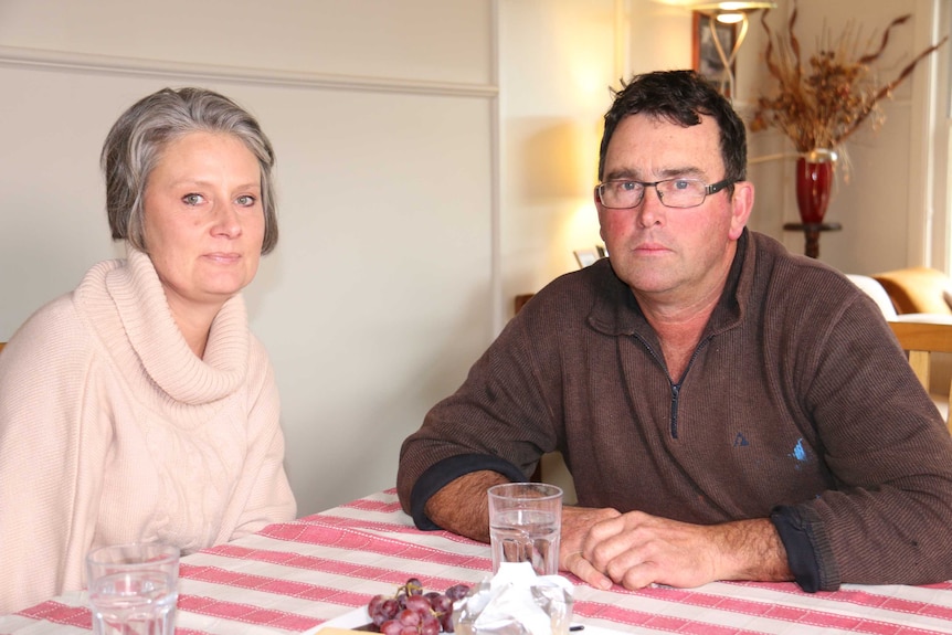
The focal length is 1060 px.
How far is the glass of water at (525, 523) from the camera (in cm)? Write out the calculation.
Endpoints: (540, 483), (540, 575)
Real size ~ 10.6 cm
Size in pixels = 575 - 483 = 92 px
Depth = focal length * real size / size in pixels = 1060 * 10.6 / 92 = 122.1 cm
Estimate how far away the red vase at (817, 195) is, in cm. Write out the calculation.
Endpoints: (814, 160), (814, 224)
Real size ~ 32.3 cm
Size in pixels = 224 - 160 = 64 px
Depth = focal length * real size / size in pixels = 1060 * 32.3 / 64 = 535.0 cm
